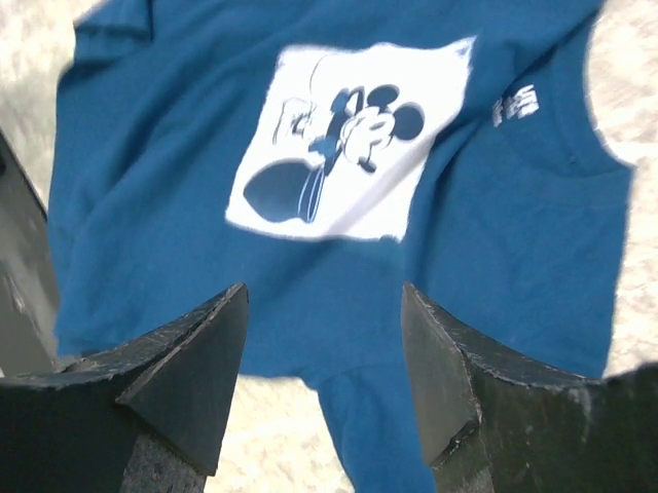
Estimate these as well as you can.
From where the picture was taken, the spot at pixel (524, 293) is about 29.8 cm away.
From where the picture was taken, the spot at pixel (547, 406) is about 4.5 cm away.
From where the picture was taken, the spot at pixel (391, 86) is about 34.5 cm away.
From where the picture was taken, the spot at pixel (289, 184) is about 35.6 cm away.
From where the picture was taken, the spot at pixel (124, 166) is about 38.7 cm away.
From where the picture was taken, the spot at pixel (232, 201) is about 36.7 cm away.
